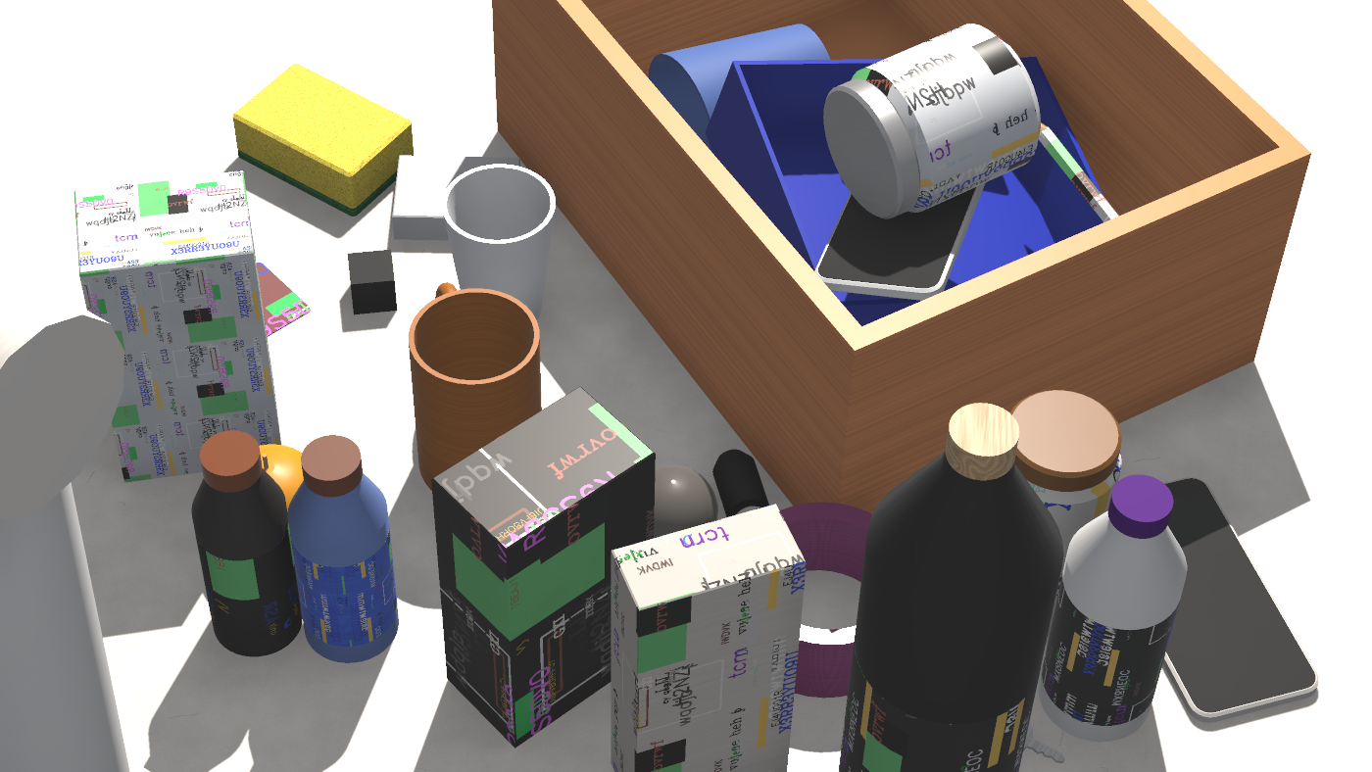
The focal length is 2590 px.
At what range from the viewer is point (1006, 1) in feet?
5.33

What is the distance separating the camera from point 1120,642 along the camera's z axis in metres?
1.30

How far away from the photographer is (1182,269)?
143.8 centimetres

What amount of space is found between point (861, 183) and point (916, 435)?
14.9 cm

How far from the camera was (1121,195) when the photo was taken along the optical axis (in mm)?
1591

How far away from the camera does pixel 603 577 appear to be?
1.31 meters

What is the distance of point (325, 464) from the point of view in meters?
1.30

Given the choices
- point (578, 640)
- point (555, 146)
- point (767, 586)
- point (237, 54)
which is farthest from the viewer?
point (237, 54)

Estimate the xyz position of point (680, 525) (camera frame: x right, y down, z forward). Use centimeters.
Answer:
(-0.3, 7.6, 141.0)

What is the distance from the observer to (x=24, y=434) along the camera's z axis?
0.94 m

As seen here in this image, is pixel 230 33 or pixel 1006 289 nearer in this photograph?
pixel 1006 289

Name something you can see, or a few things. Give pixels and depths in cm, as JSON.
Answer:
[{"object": "block", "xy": [372, 281], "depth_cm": 154.4}, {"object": "bottle", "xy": [245, 549], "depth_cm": 132.4}]

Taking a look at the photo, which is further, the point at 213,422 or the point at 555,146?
the point at 555,146

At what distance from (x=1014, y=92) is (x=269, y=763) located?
539 mm

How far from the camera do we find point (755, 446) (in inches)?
58.57

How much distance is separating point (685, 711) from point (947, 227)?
33.8 cm

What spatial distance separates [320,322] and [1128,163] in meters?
0.50

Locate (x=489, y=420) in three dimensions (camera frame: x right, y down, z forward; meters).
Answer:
(-0.107, 0.019, 1.410)
